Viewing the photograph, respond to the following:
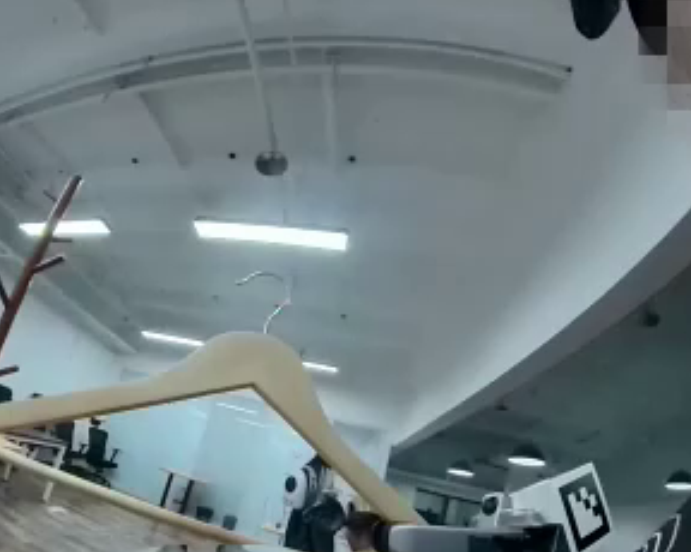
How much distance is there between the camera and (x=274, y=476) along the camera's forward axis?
16.499 ft

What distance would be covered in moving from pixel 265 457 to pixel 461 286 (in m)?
3.71

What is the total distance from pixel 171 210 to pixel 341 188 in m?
1.88

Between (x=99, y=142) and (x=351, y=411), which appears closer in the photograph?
(x=99, y=142)

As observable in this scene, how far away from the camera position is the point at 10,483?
7.585 feet

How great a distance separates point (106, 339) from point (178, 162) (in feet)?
13.12

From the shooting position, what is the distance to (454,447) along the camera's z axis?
243.12 inches

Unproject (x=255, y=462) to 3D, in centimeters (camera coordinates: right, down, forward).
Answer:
(-124.8, 287.9, 507.1)

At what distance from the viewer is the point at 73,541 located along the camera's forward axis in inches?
70.79

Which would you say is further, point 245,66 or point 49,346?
point 49,346

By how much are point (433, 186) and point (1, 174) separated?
15.253 feet

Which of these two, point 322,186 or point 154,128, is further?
point 322,186

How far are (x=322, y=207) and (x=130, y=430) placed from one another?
4.57m

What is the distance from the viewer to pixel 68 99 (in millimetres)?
2328

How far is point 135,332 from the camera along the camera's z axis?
5315mm

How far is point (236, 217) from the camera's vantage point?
3862 millimetres

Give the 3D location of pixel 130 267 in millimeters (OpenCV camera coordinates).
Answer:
(-3119, -256, 4833)

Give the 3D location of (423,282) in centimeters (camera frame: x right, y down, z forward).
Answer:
(88.8, 5.8, 445.8)

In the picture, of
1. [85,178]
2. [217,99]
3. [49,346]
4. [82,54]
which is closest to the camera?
[82,54]

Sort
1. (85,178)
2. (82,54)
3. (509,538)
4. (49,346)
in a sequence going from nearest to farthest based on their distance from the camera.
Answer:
1. (509,538)
2. (82,54)
3. (85,178)
4. (49,346)

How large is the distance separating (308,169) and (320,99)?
696mm

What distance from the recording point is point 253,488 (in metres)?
4.87

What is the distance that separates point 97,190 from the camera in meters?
3.53
